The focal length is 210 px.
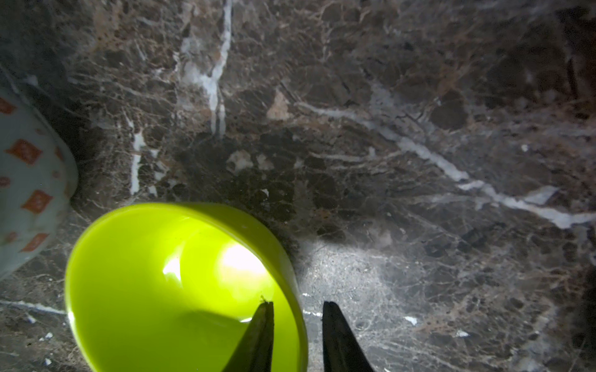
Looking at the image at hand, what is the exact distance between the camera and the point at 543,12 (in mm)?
88

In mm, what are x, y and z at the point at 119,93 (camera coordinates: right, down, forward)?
(-106, -55, 126)

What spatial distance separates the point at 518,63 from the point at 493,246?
83mm

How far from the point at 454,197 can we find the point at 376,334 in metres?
0.09

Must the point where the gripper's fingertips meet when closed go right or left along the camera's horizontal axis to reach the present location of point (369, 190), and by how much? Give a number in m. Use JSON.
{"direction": "right", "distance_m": 0.040}

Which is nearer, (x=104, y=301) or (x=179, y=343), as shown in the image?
(x=104, y=301)

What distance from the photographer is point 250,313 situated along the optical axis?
0.449 ft

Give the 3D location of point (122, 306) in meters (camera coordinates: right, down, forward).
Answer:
(-0.092, 0.057, 0.111)

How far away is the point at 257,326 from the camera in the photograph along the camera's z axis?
76mm

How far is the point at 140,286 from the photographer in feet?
0.39

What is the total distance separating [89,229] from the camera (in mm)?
85

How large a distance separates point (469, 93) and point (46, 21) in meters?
0.24

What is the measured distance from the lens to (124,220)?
0.09 meters

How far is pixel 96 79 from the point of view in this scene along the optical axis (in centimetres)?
12.7

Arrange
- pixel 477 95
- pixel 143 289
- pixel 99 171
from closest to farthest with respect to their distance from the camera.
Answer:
pixel 477 95
pixel 143 289
pixel 99 171

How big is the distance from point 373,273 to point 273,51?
12.8 centimetres

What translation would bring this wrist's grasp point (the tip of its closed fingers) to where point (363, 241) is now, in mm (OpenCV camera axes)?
(39, -23, 27)

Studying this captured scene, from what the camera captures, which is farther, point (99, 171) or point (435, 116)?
point (99, 171)

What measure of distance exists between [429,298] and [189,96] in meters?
0.18

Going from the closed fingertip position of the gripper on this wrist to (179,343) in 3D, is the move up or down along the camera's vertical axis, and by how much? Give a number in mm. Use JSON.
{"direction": "down", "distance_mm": 35}

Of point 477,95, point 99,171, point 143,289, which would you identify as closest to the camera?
point 477,95

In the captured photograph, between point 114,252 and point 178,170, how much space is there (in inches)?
2.04

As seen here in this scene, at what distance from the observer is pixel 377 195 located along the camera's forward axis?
0.12m

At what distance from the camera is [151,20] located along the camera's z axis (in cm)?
11.4

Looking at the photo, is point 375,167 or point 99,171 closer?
point 375,167

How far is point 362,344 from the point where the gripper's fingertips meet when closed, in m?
0.07

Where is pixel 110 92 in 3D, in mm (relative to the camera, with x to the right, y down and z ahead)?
(-112, -56, 127)
